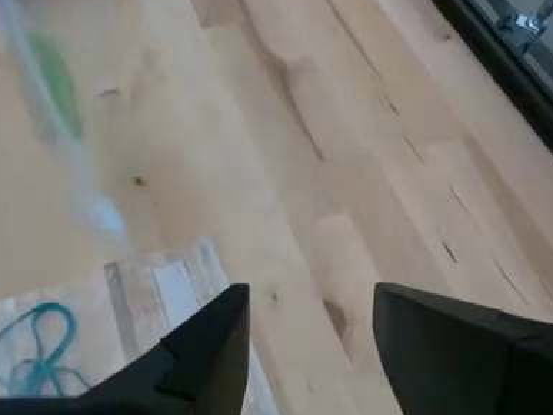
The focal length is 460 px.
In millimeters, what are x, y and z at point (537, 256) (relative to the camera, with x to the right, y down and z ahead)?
(187, 35, 333)

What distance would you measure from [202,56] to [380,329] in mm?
363

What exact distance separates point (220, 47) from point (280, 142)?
11.7 cm

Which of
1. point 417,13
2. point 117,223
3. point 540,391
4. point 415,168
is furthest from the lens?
point 417,13

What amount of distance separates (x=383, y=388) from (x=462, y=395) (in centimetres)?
23.2

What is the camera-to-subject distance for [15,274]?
0.306 meters

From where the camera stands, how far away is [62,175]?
0.346m

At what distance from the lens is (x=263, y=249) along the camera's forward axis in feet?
1.063

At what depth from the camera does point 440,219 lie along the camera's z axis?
34.4cm

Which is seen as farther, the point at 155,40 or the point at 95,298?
the point at 155,40

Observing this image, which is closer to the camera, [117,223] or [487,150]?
[117,223]

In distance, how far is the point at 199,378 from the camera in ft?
0.201

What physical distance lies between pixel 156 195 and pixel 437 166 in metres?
0.218

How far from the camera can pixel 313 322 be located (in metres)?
0.300

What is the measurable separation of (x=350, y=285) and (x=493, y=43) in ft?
0.872

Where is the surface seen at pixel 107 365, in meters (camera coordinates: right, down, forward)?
(-0.104, 0.097, 0.279)

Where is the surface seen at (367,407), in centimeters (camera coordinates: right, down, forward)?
(5.5, 12.0, 27.6)

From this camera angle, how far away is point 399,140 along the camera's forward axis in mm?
378

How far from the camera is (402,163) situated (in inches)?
14.47

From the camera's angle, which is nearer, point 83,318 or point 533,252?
point 83,318

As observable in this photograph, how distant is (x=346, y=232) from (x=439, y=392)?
260 mm

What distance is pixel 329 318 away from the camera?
30.2cm

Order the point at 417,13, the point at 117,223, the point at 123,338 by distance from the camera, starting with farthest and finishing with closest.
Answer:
1. the point at 417,13
2. the point at 117,223
3. the point at 123,338
